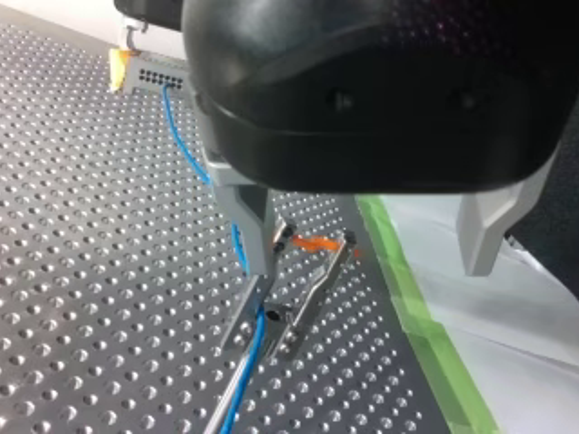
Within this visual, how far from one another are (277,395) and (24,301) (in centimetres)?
16.4

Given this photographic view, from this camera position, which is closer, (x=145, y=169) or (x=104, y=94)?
(x=145, y=169)

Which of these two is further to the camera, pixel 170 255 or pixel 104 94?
pixel 104 94

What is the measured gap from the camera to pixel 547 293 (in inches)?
28.07

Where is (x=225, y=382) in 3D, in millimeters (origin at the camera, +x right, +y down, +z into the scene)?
(-40, 104, 346)

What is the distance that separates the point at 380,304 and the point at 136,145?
28.6 cm

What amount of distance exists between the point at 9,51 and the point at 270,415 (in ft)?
1.663

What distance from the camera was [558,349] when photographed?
567 millimetres

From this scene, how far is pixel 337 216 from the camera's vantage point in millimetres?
609

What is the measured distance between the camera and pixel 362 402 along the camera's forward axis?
376 mm

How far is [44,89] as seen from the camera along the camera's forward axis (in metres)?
0.581

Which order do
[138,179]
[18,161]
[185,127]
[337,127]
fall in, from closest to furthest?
[337,127]
[18,161]
[138,179]
[185,127]

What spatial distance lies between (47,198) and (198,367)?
186 millimetres

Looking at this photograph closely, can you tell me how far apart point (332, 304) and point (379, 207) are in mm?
244

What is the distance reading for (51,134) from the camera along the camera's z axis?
0.513 metres

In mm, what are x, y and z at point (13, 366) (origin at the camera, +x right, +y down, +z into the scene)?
(-146, 79, 301)

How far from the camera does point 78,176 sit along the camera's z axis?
47.4 centimetres

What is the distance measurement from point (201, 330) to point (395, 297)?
0.688ft

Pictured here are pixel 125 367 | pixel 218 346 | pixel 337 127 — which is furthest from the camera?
pixel 218 346

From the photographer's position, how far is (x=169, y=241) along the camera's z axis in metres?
0.448

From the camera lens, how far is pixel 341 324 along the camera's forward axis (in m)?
0.443

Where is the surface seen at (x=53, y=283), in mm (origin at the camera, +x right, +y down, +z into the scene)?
(-150, 42, 361)

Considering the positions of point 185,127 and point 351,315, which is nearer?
point 351,315
